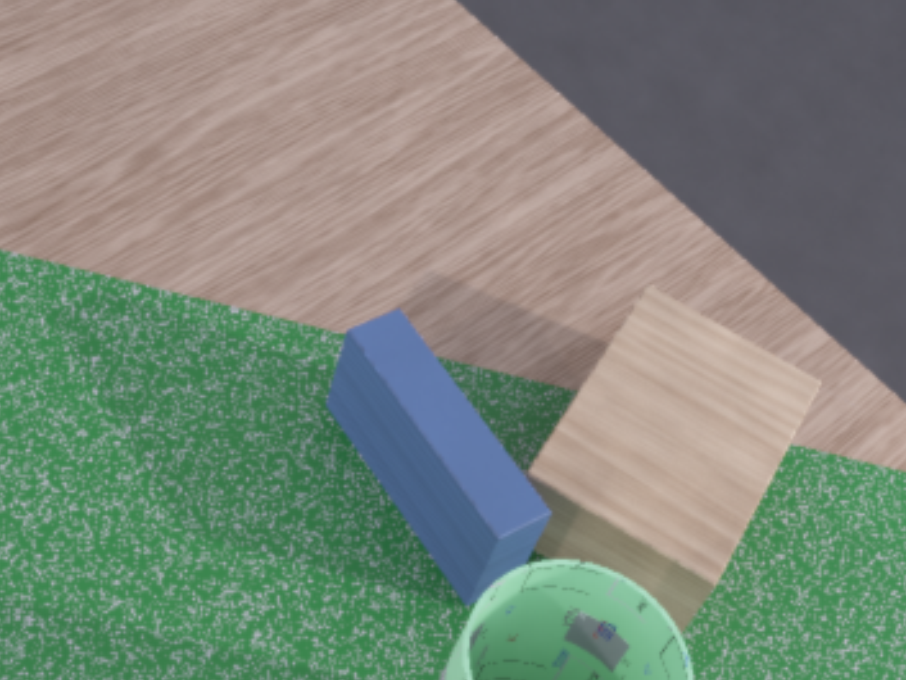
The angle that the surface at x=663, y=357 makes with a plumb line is 90 deg.
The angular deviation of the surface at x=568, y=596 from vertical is 0 deg.
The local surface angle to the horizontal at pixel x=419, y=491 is 90 deg.
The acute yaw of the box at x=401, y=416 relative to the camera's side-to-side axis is 56 deg.
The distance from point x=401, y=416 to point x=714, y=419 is 13.0cm.
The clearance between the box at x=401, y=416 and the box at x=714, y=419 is 0.7cm.
